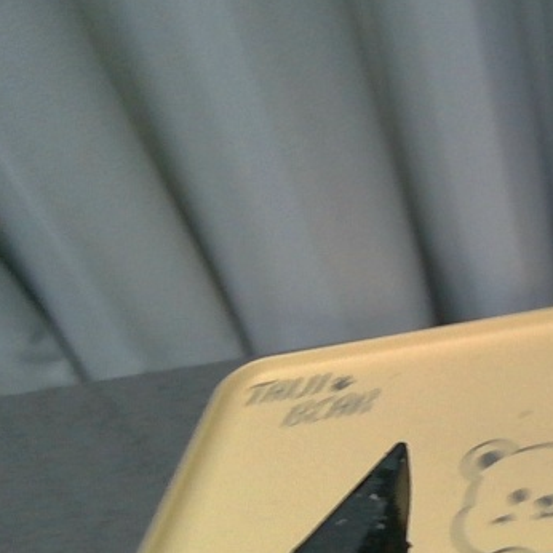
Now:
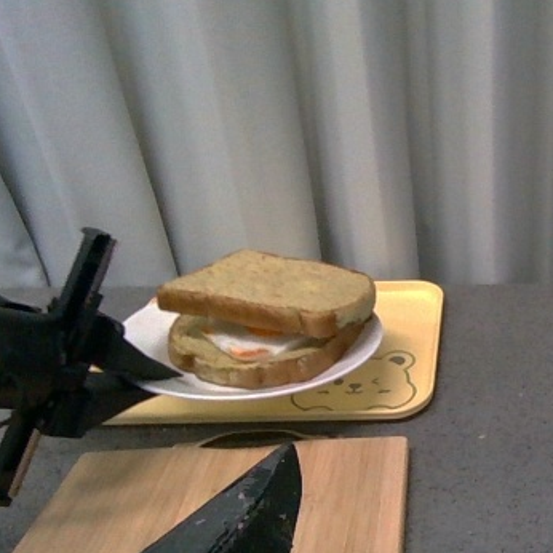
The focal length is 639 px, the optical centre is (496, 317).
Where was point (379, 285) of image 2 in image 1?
[522, 320]
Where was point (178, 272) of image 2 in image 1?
[243, 339]
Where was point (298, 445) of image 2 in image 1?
out of view
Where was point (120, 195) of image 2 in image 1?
[152, 255]
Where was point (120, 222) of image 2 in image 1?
[159, 294]
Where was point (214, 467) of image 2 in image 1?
out of view
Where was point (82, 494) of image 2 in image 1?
out of view
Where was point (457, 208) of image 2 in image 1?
out of view
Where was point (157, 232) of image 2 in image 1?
[209, 295]
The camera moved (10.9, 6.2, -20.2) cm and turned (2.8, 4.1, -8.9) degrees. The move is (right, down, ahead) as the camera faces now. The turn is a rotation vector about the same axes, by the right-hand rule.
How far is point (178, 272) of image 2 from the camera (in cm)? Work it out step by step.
In image 1: (243, 339)
Lens distortion: small
Without the rotation = (243, 339) rotated by (-2.8, -4.1, 8.9) degrees = (185, 327)
Parallax in y = 327 - 272 = 55 px
Pixels from centre = 327 - 317 = 10 px
Depth = (focal length * move down - pixels from centre * move ahead) / parallax = (639 * 6.2 - 10 * (-20.2)) / 55 = (3961.8 - (-202)) / 55 = 4163.8 / 55 = 75.7 cm
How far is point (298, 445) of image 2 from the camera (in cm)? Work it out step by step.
In image 1: out of view, so can't triangulate
Estimated depth ~ 47.1 cm
